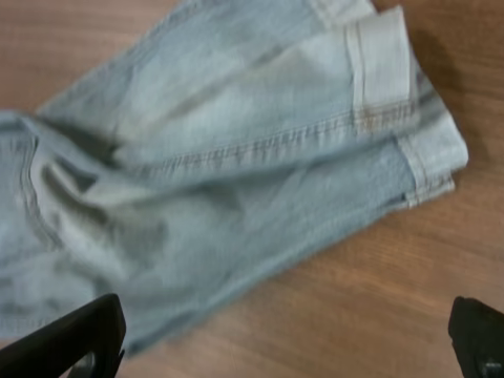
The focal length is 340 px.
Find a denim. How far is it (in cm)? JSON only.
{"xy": [95, 174], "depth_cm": 29.0}
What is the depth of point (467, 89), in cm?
22.2
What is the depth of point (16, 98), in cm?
32.3
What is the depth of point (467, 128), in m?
0.224
